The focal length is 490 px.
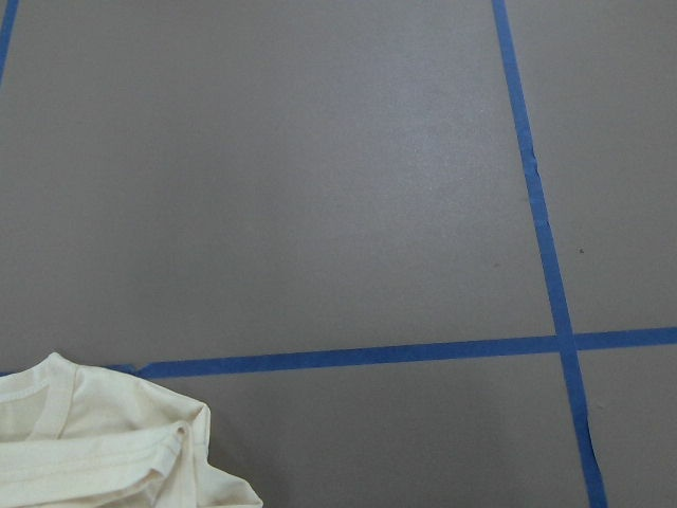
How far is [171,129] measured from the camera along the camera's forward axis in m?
0.361

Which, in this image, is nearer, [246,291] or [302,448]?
[302,448]

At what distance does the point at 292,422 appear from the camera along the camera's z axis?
0.290 meters

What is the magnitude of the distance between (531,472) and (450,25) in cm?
31.6

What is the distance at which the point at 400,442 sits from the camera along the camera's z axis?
11.13 inches

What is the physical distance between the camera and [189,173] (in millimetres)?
348

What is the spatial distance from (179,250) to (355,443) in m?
0.169

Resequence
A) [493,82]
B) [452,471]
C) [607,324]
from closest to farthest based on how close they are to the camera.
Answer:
1. [452,471]
2. [607,324]
3. [493,82]

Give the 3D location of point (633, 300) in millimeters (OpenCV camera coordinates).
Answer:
(181, 29, 301)

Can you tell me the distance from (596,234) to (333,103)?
0.201 meters

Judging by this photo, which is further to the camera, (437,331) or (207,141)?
(207,141)

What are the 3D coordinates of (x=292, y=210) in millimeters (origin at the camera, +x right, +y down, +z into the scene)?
(-32, -29, 334)

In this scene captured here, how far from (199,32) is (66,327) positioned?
0.802 feet

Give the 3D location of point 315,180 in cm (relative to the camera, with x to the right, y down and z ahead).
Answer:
(-1.7, -5.0, 34.1)

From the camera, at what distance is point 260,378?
29.9cm

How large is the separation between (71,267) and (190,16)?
22.0cm

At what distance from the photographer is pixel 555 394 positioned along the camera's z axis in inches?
11.27

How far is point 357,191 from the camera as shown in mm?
336

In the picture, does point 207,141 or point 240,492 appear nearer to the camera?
point 240,492

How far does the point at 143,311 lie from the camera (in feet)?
1.040

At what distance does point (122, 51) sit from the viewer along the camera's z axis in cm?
38.7

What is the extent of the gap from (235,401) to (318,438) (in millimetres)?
55

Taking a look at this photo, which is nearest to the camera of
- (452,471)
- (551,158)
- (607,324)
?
(452,471)
